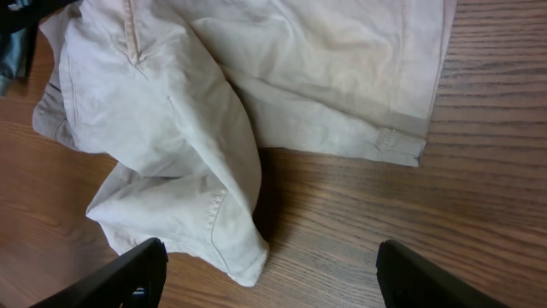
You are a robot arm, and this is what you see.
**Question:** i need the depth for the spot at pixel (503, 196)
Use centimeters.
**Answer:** About 21.0 cm.

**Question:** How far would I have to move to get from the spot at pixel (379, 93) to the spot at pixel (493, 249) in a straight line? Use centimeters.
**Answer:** About 15.3 cm.

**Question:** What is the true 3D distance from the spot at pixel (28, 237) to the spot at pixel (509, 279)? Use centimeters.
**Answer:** About 73.9 cm.

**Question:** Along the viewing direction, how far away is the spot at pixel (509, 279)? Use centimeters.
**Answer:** About 21.4 cm.

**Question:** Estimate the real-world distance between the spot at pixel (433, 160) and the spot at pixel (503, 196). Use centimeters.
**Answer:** About 5.4 cm.

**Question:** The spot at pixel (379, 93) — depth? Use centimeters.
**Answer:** About 24.0 cm.

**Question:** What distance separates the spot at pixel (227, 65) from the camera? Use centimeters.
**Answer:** About 29.1 cm.

